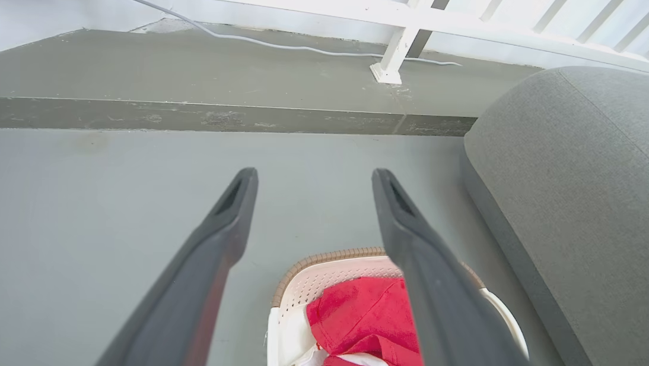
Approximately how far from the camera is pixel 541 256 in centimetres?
48.3

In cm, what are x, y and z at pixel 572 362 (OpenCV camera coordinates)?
(37.9, 27.4, 46.4)

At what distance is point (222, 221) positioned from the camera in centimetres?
8.3

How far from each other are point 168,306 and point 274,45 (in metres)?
0.762

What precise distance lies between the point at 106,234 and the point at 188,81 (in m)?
0.331

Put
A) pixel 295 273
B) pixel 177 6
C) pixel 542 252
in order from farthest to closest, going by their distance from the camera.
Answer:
pixel 177 6
pixel 542 252
pixel 295 273

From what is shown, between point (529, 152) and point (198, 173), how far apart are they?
0.580 metres

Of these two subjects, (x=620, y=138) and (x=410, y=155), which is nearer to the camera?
(x=620, y=138)

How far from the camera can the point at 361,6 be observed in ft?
1.926

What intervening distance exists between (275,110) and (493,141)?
0.426 m

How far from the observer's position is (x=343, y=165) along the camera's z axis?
2.138 ft

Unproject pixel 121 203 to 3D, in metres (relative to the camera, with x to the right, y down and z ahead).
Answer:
(-0.344, 0.036, 0.470)

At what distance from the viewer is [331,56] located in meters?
0.777

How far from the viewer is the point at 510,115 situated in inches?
20.71

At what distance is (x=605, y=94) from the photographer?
0.436 meters

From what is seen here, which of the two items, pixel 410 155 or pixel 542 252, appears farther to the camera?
pixel 410 155

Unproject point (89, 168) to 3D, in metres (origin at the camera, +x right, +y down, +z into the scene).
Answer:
(-0.423, -0.025, 0.487)

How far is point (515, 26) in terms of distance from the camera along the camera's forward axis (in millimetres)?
746

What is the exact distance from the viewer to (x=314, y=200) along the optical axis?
58.0 centimetres

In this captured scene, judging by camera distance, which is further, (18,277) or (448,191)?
(448,191)

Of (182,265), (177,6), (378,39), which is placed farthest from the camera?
(378,39)

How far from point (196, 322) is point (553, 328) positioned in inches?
24.07

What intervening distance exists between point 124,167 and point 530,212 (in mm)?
707
